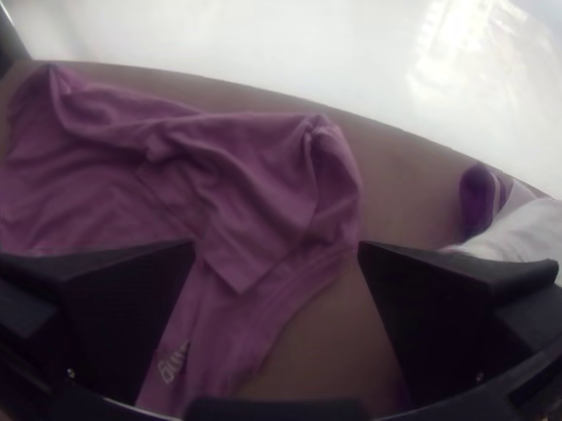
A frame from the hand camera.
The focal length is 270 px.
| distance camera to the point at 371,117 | 253 mm |
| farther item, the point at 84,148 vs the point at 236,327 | the point at 84,148 |
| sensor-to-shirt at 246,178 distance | 215 mm |
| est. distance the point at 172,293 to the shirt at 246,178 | 140 mm |
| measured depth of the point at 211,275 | 202 mm |
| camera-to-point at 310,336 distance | 186 mm |
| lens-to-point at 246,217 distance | 215 mm |
